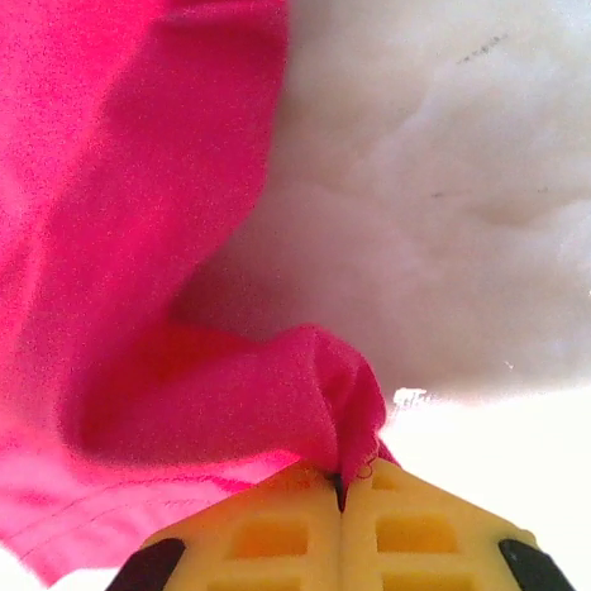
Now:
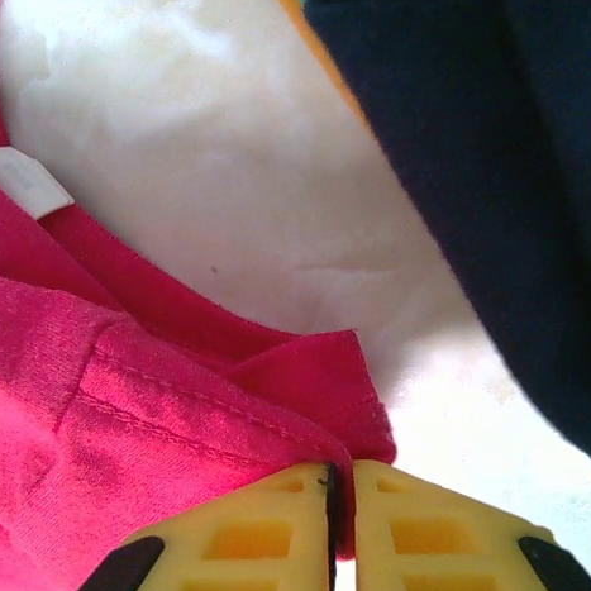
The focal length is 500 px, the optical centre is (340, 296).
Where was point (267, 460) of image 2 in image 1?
moved
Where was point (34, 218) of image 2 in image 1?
out of view
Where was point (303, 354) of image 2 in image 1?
moved
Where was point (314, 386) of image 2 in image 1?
moved
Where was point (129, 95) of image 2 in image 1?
out of view
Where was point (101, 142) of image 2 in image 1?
out of view
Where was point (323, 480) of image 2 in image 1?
on the gripper
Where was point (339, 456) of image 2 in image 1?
on the gripper
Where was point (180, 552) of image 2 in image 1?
on the gripper
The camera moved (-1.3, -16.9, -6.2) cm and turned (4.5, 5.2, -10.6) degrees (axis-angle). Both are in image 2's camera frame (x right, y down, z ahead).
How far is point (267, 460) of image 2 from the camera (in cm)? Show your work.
Same point in image 1: it moved, so can't triangulate
Estimated depth ~ 9.1 cm
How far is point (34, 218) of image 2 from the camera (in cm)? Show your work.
Same point in image 1: out of view, so can't triangulate
Estimated depth ~ 11.2 cm
